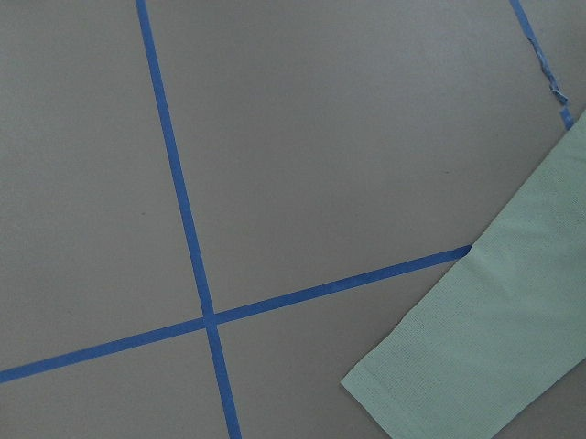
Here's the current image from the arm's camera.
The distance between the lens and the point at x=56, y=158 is 41 cm.
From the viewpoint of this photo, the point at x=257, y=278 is 39 cm away.
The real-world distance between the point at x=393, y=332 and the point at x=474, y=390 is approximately 9 cm.
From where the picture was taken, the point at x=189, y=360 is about 38 cm away.
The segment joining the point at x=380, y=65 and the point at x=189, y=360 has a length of 35 cm.
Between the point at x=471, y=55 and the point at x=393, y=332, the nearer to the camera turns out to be the point at x=393, y=332.
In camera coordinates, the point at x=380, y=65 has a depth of 45 cm.
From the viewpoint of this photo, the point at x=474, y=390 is 38 cm away.
